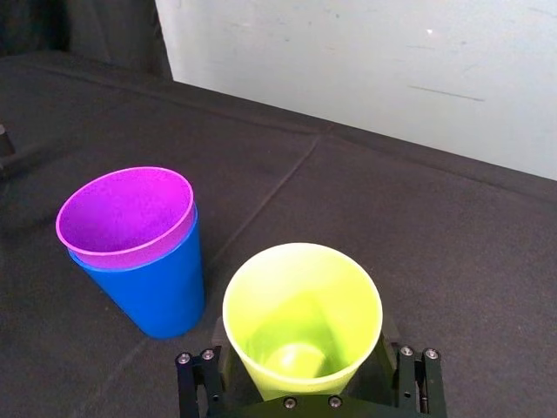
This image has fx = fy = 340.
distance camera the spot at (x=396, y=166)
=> 34.3 centimeters
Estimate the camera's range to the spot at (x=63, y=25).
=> 66.0 centimeters
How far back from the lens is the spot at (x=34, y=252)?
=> 26.6 centimeters
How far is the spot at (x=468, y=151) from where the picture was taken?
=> 60.7 centimeters
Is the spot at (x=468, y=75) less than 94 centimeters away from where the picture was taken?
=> yes
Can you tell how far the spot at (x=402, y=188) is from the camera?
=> 31.8 centimeters
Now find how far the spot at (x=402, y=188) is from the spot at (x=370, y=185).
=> 2.9 centimeters
